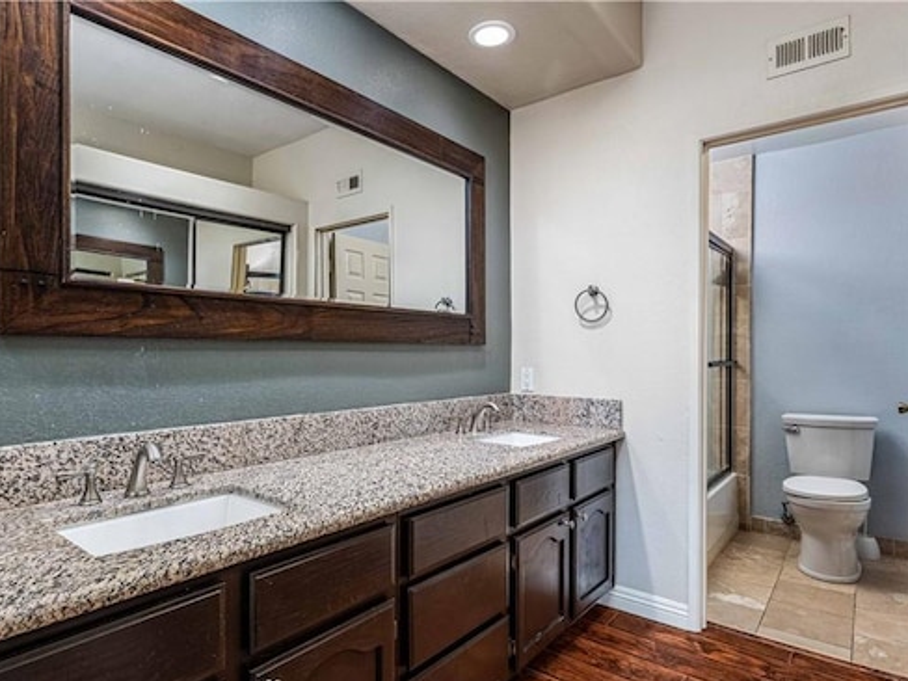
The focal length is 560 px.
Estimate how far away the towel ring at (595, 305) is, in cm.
254.9
